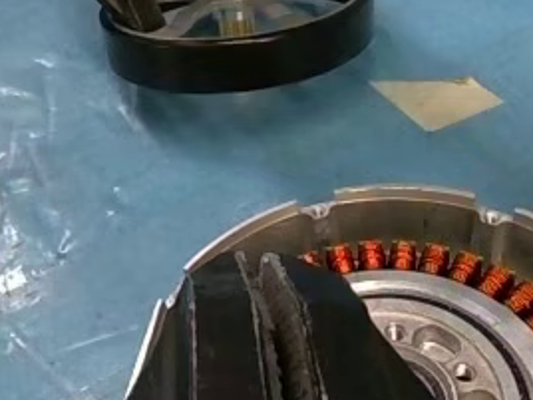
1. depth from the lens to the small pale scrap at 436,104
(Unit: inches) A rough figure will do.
9 in.
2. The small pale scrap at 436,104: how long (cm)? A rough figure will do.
3 cm.
